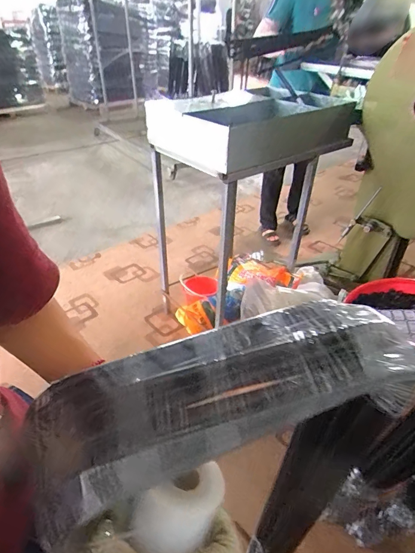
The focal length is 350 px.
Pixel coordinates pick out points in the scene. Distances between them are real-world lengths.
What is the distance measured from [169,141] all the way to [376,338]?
3.216ft

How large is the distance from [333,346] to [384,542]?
0.974 metres

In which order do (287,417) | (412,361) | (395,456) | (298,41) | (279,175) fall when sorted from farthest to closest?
(279,175), (298,41), (395,456), (412,361), (287,417)

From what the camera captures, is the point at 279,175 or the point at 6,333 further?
the point at 279,175

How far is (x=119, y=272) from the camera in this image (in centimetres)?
200.9

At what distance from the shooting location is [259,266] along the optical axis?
167.6 cm

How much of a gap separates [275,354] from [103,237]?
203.6 cm

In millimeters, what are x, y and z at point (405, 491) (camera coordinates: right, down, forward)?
(436, 474, 762)

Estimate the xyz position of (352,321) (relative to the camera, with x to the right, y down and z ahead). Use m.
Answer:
(0.133, 0.042, 0.327)

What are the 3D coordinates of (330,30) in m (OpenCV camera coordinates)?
(0.449, -0.895, 1.384)

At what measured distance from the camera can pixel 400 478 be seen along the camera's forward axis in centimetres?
75.5

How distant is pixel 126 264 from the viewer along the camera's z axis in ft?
6.787

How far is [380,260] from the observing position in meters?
1.507

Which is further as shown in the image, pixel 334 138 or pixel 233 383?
pixel 334 138

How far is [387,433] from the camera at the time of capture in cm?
72.2

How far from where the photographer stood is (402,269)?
2.082 m

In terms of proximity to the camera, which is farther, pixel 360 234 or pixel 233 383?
pixel 360 234

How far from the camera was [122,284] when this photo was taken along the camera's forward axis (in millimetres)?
1932

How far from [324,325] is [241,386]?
0.105 meters

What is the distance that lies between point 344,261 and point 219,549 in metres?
1.570

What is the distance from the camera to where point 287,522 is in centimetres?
57.0

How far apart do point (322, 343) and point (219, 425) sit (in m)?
0.118

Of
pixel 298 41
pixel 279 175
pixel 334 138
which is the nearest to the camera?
pixel 334 138
